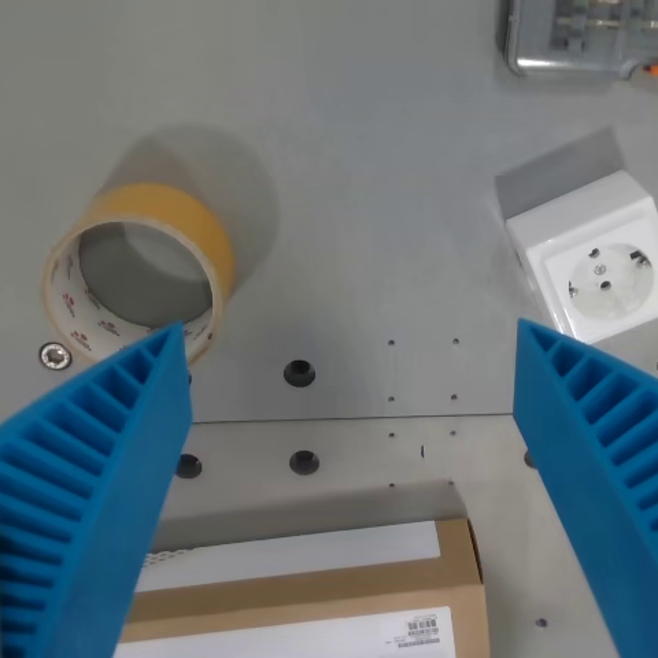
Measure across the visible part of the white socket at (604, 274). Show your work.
Real size ≈ 7.5 cm
Opposite edges: (571, 192), (626, 330)
Apparent size = √((626 − 571)² + (330 − 192)²) = 149 px
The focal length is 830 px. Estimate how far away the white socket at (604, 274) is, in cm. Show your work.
Distance from the camera = focal length × real size ÷ apparent size = 830 × 7.5 ÷ 149 = 41.8 cm
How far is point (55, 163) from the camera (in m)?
0.416
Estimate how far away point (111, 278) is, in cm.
44.3
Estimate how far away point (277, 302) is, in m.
0.451
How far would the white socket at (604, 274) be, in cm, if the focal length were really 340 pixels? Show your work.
Distance from the camera = focal length × real size ÷ apparent size = 340 × 7.5 ÷ 149 = 17.1 cm
